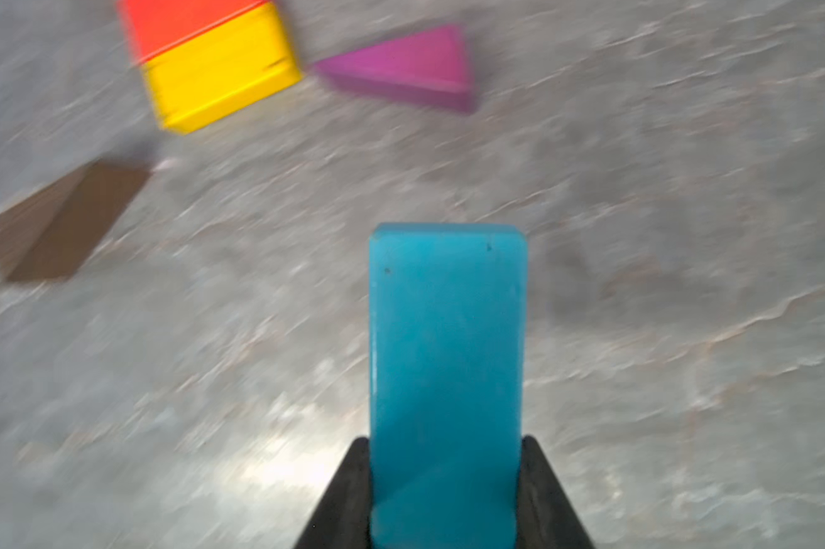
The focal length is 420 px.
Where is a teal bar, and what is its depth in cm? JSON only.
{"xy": [449, 274], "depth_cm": 7.5}
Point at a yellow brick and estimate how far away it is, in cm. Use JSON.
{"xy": [235, 65], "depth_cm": 17.8}
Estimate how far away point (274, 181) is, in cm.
19.1
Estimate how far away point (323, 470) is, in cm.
18.4
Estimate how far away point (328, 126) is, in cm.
18.9
